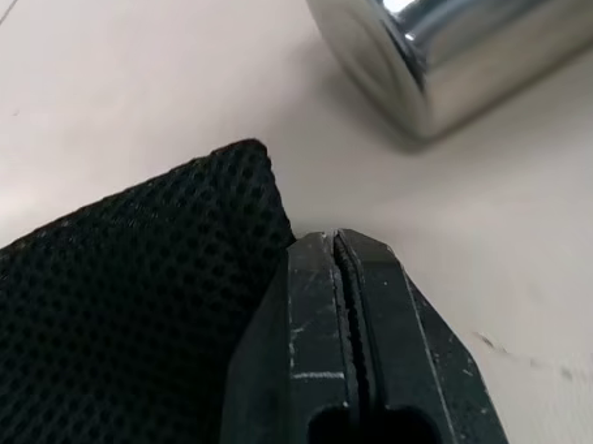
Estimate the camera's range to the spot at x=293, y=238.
9.5 cm
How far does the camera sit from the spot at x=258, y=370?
6.2 cm
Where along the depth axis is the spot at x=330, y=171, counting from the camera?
10.5 cm
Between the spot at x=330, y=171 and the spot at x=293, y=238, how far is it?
1.8 cm
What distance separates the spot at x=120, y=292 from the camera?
9.6 cm
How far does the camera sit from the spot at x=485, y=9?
8.6 cm
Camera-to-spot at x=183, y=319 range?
9.2 cm
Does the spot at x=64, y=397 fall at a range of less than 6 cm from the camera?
No
